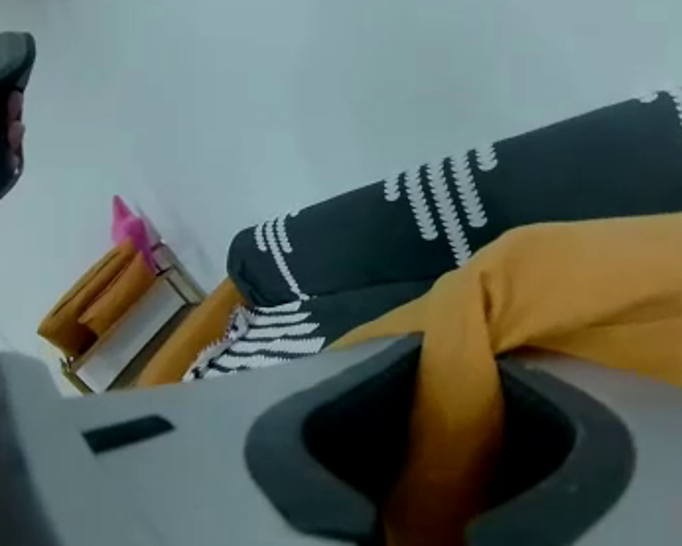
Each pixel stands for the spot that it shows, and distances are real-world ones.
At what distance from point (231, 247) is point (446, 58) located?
1.061m

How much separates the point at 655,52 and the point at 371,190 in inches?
30.20

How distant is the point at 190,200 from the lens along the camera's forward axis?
132.6 centimetres

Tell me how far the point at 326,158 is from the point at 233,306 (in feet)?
2.238

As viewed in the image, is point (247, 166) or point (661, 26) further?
point (247, 166)

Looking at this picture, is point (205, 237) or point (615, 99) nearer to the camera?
point (615, 99)

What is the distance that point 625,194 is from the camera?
0.403 meters

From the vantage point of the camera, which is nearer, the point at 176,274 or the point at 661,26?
the point at 661,26

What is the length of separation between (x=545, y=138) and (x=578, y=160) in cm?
8.8

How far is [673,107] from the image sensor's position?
269 mm

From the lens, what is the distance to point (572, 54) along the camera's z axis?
35.4 centimetres

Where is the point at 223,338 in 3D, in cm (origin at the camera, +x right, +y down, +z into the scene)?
(-42.2, 23.8, 113.8)

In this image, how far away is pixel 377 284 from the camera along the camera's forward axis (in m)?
0.896

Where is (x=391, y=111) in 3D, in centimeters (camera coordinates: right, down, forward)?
(10.3, -38.3, 63.9)

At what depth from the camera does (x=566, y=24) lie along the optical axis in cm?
32.2

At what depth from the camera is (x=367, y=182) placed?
32.07 inches

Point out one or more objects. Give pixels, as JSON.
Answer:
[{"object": "orange cover", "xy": [430, 479]}]

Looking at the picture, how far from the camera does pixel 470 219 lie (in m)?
0.637
